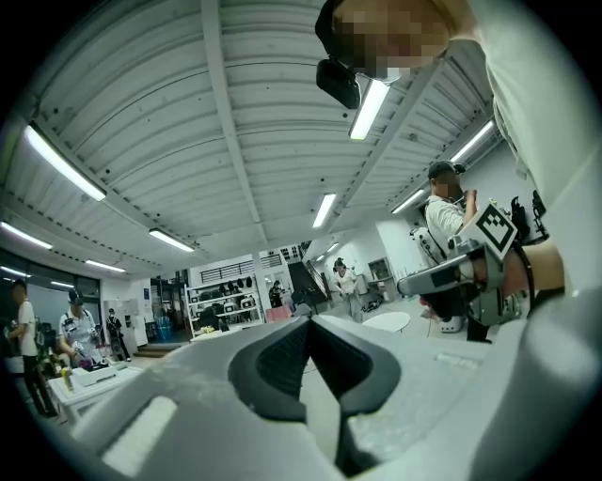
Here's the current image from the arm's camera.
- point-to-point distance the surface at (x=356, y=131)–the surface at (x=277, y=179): 1.32 metres
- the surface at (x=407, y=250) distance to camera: 3.64 metres
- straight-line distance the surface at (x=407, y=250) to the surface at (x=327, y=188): 3.05 metres
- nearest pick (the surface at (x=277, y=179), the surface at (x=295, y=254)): the surface at (x=277, y=179)
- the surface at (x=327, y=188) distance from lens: 2.64 metres
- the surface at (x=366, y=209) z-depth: 3.81 metres
